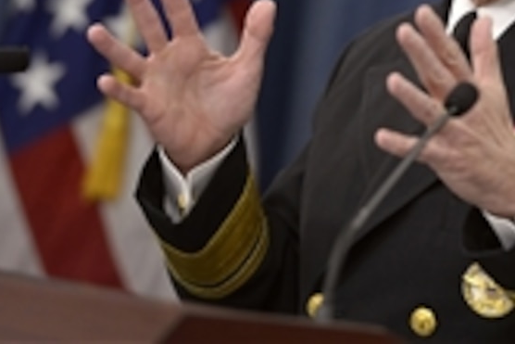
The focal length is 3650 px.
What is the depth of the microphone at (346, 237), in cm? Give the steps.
Opposite edges: (470, 82), (314, 319)
Physical size across the view ≈ 27.3 cm
Size in the image = √((470 − 314)² + (319 − 82)²) = 284 px
Depth = focal length × physical size / size in the image = 3650 × 27.3 / 284 = 350.9 cm
